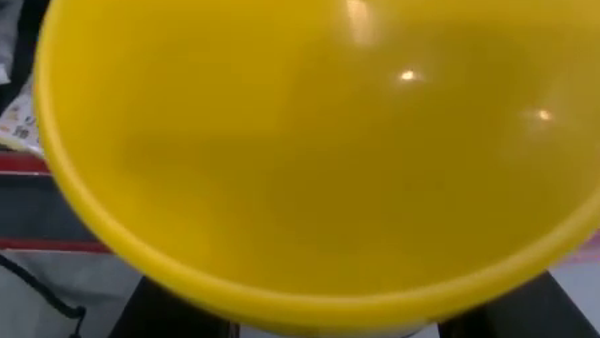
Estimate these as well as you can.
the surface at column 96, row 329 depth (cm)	105.6
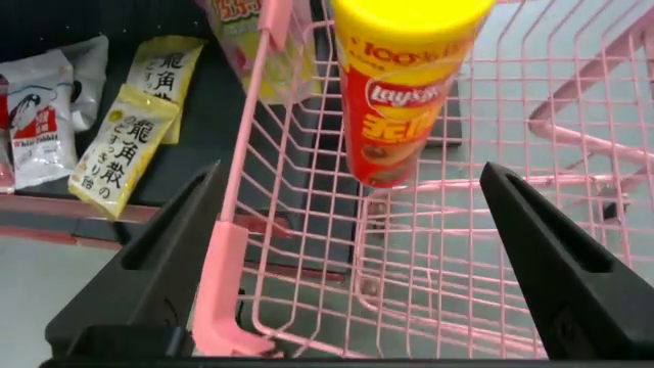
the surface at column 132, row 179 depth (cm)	49.7
